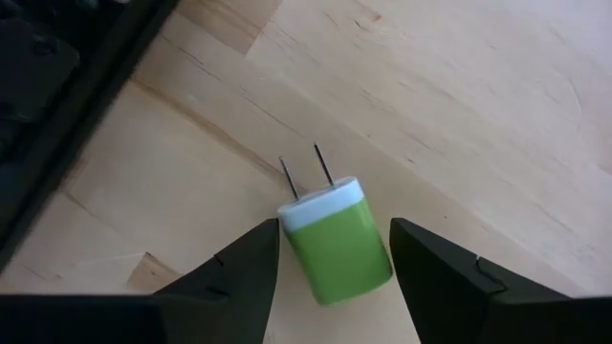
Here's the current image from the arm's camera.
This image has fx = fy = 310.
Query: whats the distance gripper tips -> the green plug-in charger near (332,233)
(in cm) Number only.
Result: 1.6
